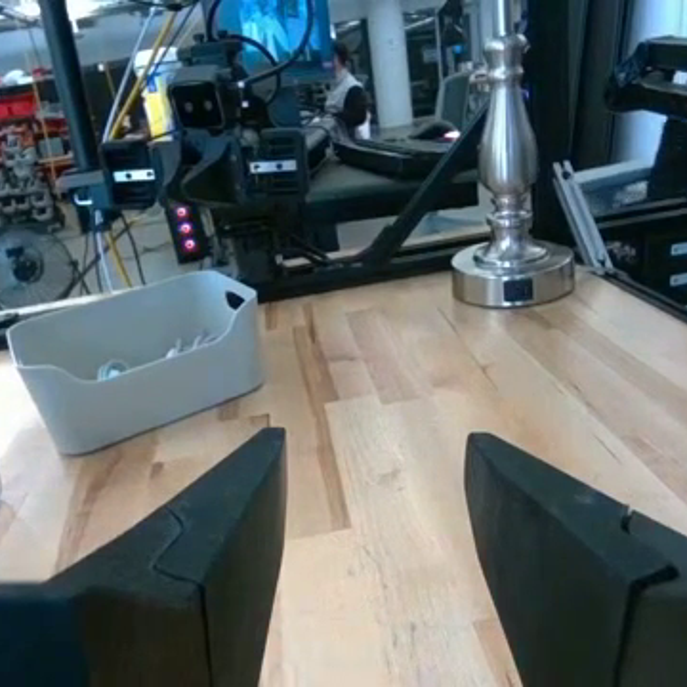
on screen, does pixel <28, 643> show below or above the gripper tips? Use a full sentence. In the image, pixel <28, 643> is below the gripper tips.
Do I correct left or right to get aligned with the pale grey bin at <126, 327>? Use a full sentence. In the photo, the pale grey bin at <126, 327> is found to the left of the gripper.
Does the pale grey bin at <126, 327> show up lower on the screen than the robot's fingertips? No.
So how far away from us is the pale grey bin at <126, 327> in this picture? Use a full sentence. Judging by eye, the pale grey bin at <126, 327> is 46.7 cm from the camera.
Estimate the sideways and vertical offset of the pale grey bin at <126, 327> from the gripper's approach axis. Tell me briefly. Move 15.8 cm to the left and 8.8 cm down.
